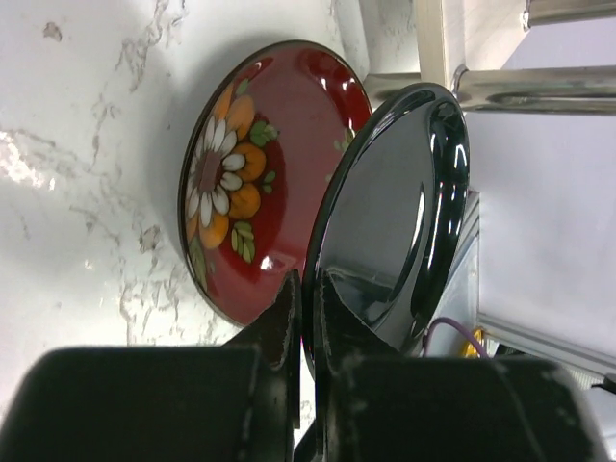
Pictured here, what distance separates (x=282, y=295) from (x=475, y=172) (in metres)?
0.496

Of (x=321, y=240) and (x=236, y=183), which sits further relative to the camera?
(x=236, y=183)

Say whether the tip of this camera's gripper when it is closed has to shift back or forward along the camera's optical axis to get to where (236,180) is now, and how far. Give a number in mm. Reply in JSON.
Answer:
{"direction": "forward", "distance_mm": 37}

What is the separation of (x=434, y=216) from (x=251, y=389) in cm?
20.0

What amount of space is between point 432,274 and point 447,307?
0.338 meters

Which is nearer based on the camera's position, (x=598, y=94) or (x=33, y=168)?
(x=33, y=168)

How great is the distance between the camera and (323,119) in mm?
225

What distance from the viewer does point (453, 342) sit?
0.588m

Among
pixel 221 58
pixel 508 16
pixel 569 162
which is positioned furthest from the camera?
pixel 569 162

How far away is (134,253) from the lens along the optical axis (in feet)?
0.529

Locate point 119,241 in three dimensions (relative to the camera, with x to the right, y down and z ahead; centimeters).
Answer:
(-8.0, 0.4, 15.5)

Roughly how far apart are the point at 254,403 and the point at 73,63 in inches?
5.57

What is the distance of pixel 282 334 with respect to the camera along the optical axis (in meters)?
0.085

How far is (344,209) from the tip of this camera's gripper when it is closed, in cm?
3.1

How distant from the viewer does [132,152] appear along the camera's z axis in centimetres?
15.1

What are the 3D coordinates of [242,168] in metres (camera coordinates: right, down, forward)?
(-0.035, -0.031, 0.187)

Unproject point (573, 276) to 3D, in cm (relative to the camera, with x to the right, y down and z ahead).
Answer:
(38.7, 6.6, 55.7)

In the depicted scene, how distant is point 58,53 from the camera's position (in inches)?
4.92

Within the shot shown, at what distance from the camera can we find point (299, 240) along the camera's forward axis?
0.235 m

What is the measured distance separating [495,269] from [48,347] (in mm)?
643

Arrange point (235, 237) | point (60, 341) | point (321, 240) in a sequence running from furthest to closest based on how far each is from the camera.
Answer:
1. point (235, 237)
2. point (60, 341)
3. point (321, 240)

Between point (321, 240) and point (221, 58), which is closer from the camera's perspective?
point (321, 240)

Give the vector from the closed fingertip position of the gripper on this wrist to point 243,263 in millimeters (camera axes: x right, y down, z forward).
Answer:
(-36, -2, 52)

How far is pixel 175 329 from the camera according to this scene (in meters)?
0.187

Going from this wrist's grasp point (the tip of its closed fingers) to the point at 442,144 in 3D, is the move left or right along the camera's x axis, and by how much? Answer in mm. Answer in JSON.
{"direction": "right", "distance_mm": 69}

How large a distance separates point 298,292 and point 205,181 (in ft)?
0.258

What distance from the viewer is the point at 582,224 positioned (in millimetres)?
492
